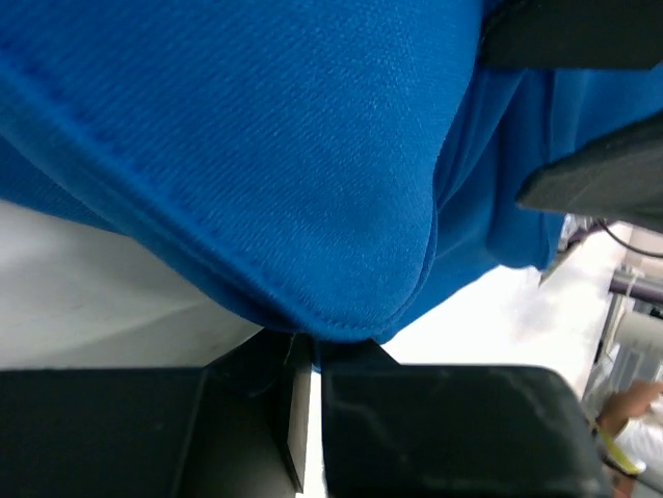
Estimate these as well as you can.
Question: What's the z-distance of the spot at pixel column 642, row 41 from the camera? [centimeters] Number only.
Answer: 12.7

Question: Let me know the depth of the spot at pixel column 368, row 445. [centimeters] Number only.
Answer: 3.0

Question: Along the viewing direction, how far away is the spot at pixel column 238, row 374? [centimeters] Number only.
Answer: 7.4

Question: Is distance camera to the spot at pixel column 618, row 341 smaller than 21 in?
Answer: No.

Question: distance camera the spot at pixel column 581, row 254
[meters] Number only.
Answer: 0.447

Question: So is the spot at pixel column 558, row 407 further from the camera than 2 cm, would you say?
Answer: Yes.

